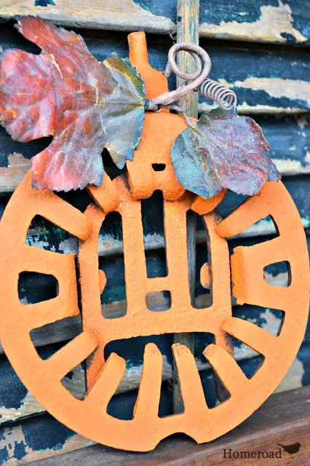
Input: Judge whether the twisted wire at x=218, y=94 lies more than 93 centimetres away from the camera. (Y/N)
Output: N
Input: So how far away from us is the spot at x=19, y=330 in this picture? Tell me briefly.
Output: About 50.9 centimetres.
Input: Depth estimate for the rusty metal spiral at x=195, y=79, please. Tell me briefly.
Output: Looks like 55.1 centimetres.
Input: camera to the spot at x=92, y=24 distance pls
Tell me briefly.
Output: Depth: 55.5 centimetres.
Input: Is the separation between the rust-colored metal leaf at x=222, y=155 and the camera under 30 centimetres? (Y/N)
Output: N
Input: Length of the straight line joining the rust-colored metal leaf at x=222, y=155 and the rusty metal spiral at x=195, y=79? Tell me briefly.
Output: That's roughly 5.4 centimetres.
